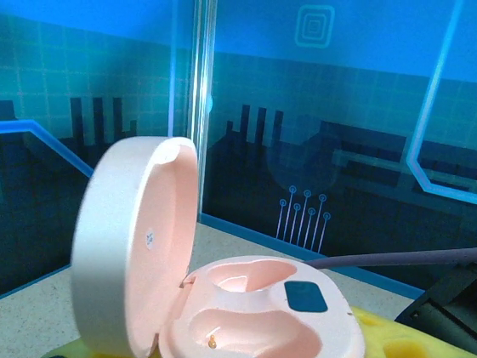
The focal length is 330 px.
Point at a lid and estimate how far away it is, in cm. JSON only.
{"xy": [129, 224], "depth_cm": 4.9}
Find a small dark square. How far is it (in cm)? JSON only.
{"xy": [304, 297], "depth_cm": 7.2}
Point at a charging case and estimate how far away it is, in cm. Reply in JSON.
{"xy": [248, 331], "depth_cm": 6.6}
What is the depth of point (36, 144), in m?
0.52
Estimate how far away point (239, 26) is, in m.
0.73
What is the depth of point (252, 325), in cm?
6.6
